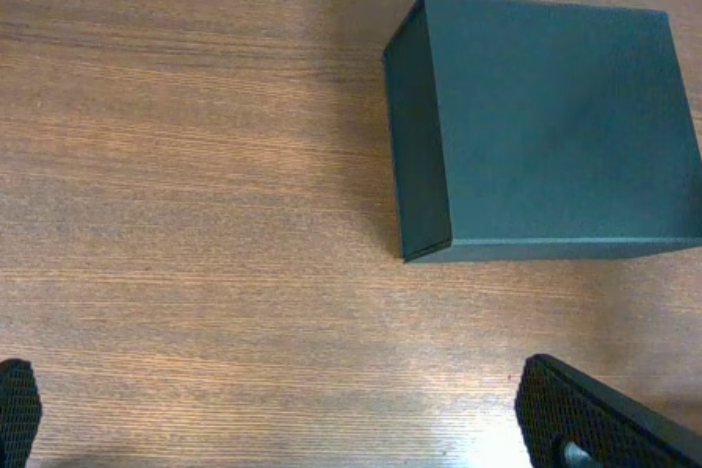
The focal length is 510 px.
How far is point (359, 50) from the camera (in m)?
0.435
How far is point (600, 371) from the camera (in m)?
0.405
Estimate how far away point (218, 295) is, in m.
0.370
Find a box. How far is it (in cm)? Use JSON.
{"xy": [547, 157], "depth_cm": 34.3}
